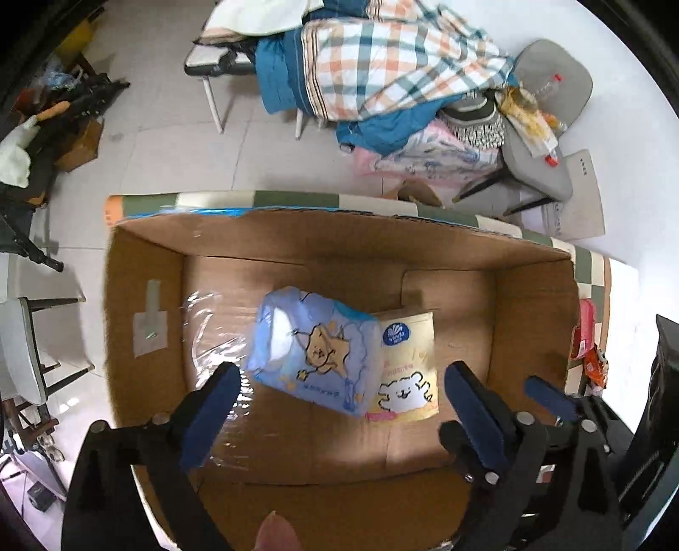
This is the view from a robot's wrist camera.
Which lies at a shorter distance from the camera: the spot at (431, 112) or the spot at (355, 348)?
spot at (355, 348)

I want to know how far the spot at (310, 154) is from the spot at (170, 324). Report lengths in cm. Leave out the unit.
91.4

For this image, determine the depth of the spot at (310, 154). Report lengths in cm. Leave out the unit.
90.9

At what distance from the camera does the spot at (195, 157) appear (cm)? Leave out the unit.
83.0

